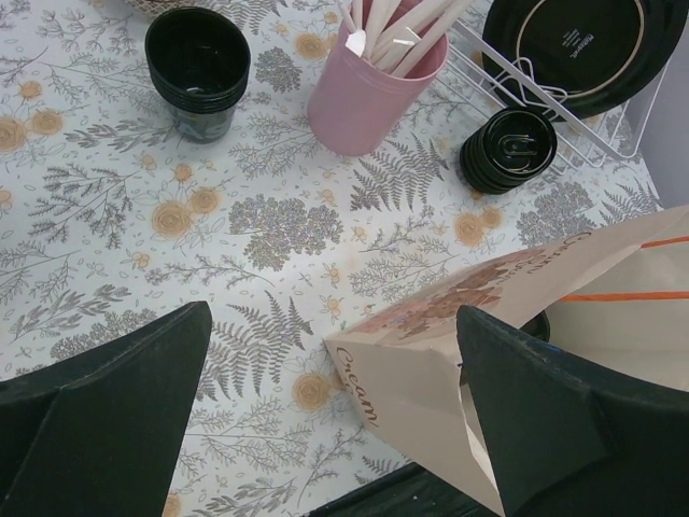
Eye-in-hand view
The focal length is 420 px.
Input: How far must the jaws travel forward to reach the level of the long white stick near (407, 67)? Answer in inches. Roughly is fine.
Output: That'd be 14 inches.
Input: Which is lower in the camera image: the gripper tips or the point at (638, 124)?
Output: In the camera image, the gripper tips appear lower than the point at (638, 124).
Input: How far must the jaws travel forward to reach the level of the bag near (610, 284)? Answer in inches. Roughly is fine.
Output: That'd be 5 inches.
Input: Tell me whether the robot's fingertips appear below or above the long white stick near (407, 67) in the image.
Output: The robot's fingertips appear below the long white stick near (407, 67) in the image.
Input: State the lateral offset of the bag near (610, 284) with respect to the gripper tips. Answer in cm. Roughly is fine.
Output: It comes to 24 centimetres right.
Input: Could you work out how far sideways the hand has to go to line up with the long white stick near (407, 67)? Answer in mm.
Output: 72 millimetres right, roughly.
